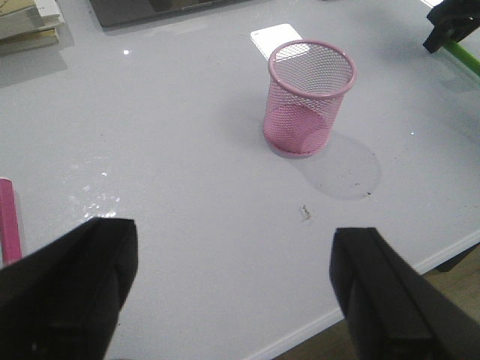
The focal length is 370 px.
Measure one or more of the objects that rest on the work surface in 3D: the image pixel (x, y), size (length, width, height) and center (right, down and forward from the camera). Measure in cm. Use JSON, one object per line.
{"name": "pink mesh pen holder", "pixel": [310, 79], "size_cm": [8.6, 8.2, 10.1], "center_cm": [7.1, -8.7, 41.1]}

